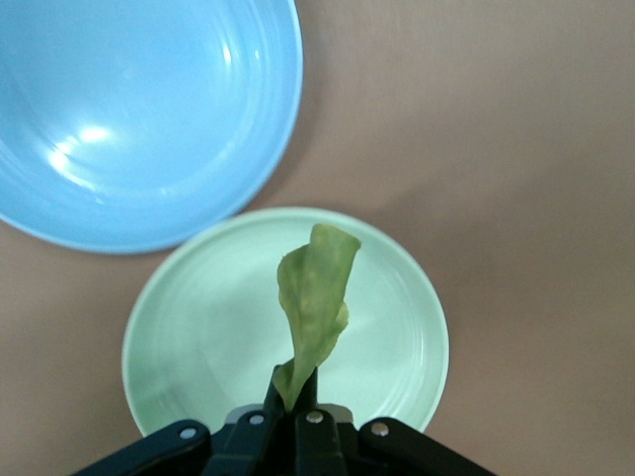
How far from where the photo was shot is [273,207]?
0.244 meters

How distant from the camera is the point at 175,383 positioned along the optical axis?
24.8 centimetres

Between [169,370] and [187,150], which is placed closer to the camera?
[187,150]

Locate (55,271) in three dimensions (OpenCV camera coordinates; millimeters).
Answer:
(-161, 21, 239)

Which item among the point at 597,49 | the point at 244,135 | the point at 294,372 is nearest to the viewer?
the point at 294,372

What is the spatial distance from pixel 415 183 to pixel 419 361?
11.6 centimetres

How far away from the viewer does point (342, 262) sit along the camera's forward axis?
0.467ft

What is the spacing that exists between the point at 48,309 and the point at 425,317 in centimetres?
23.7

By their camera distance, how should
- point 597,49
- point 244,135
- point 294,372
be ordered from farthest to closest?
point 597,49 > point 244,135 > point 294,372

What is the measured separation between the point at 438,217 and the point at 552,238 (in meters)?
0.084

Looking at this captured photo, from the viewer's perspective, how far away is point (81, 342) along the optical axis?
0.250 meters

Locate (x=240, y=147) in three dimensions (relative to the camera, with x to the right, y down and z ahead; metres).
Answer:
(-0.043, -0.051, 0.221)

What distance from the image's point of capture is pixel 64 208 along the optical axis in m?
0.218

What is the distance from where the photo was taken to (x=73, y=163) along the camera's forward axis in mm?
222

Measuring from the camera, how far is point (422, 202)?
25.3 cm

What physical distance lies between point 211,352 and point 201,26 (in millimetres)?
190

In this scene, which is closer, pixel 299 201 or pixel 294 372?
pixel 294 372

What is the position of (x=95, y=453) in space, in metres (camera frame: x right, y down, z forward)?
(-0.153, 0.149, 0.268)

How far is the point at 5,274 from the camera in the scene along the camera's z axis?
0.781 feet

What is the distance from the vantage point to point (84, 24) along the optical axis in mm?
209

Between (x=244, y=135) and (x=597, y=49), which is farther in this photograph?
(x=597, y=49)

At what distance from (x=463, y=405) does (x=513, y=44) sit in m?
0.248

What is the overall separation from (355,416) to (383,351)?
0.166 ft
